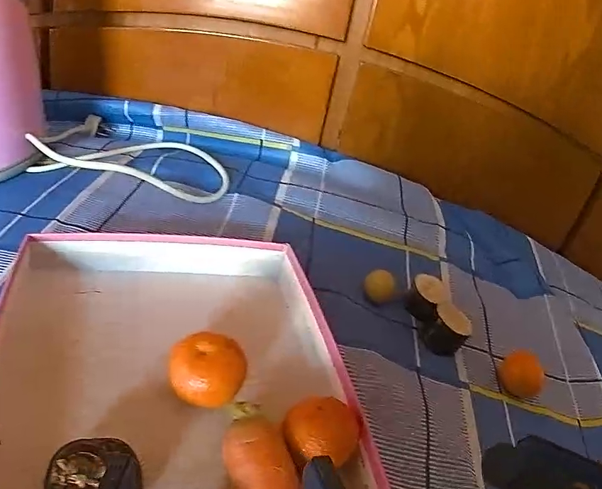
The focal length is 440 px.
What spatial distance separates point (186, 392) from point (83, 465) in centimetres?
6.4

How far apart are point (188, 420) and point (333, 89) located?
1.429ft

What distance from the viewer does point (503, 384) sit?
12.18 inches

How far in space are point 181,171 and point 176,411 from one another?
29.1 centimetres

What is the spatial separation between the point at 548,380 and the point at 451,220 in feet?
0.68

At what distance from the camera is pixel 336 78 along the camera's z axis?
0.51 metres

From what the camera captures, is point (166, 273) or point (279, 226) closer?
point (166, 273)

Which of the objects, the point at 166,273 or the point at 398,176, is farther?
the point at 398,176

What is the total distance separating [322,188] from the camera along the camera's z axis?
0.47 meters

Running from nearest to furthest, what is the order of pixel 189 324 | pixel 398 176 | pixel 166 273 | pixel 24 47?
pixel 189 324 < pixel 166 273 < pixel 24 47 < pixel 398 176

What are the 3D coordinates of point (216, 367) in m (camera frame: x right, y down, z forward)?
(-0.041, 0.060, 0.203)

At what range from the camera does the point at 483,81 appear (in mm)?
485

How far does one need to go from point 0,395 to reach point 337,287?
253mm

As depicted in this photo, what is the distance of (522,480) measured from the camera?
137 mm

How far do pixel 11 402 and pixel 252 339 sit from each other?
0.494ft

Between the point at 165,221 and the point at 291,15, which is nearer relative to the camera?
the point at 165,221

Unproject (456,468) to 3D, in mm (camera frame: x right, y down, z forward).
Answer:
(101, 128, 229)

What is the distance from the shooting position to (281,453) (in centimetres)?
17.8

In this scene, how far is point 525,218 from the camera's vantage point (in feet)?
1.87

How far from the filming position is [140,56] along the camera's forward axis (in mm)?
490

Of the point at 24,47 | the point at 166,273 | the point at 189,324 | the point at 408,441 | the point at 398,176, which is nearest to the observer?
the point at 408,441

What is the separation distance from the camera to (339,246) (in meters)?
0.40

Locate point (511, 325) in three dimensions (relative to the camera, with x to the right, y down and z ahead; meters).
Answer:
(0.207, 0.066, 0.385)
